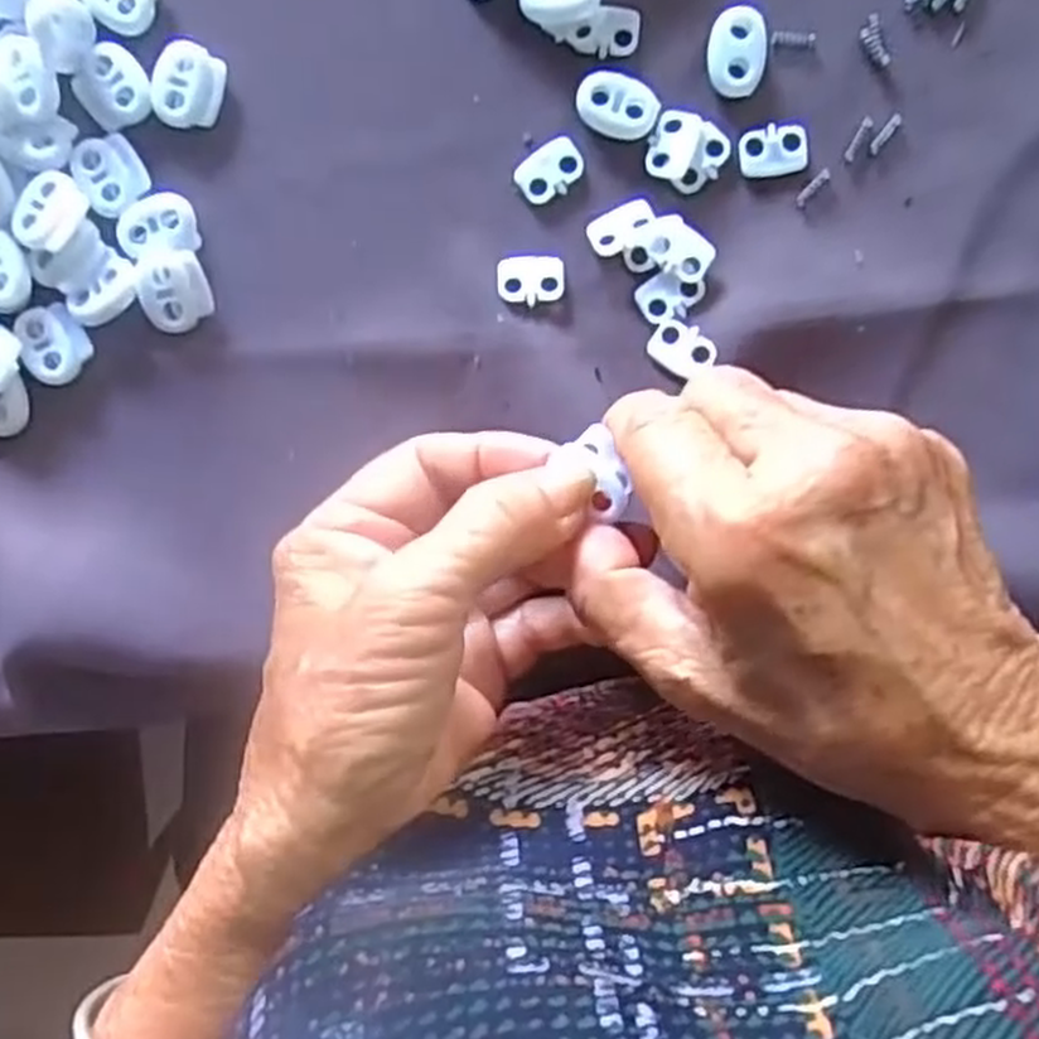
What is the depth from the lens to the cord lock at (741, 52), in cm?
27.1
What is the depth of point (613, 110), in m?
0.27
